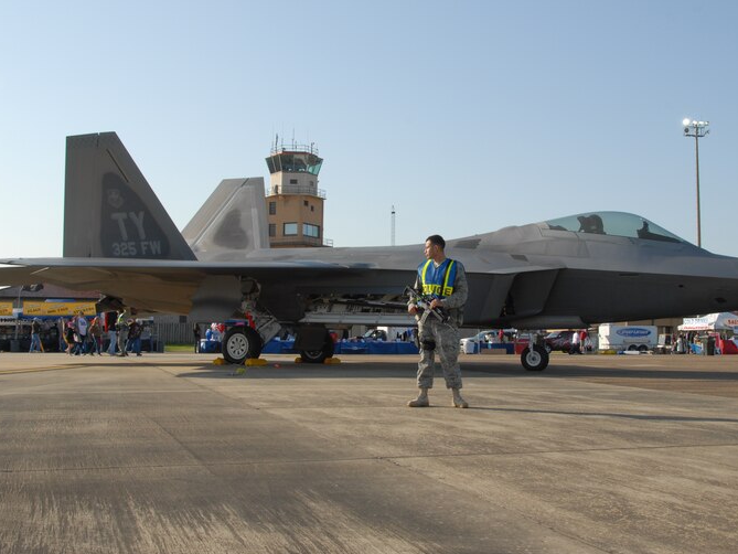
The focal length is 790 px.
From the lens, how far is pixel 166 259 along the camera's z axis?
17098 mm

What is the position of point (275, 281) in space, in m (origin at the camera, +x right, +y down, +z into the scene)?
(-1.85, 0.10, 15.68)

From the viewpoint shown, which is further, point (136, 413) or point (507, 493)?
point (136, 413)

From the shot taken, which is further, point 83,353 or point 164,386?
point 83,353

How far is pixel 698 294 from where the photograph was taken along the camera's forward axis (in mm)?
12982

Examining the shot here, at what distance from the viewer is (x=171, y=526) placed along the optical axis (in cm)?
315

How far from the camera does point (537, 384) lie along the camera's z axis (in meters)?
10.6

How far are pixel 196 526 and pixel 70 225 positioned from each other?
52.0 feet

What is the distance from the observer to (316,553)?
9.14 ft

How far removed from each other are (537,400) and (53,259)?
10.5 m

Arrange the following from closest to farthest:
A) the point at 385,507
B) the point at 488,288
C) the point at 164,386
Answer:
the point at 385,507 → the point at 164,386 → the point at 488,288

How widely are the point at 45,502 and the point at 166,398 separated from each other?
191 inches

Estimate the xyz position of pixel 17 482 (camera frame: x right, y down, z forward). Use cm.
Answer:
(-175, 102, 402)

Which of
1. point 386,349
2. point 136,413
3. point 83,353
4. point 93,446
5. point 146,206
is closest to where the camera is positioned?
point 93,446

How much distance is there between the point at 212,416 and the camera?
6.77 m

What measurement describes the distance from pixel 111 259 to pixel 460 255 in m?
6.75

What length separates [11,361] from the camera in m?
19.8

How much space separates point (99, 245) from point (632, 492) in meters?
15.6

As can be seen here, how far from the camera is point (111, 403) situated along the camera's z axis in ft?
25.9

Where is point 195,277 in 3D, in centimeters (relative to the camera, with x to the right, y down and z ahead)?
(-337, 1, 1555)

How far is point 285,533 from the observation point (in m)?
3.05

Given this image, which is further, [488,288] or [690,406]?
[488,288]

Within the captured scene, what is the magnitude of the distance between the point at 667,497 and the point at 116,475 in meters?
2.78
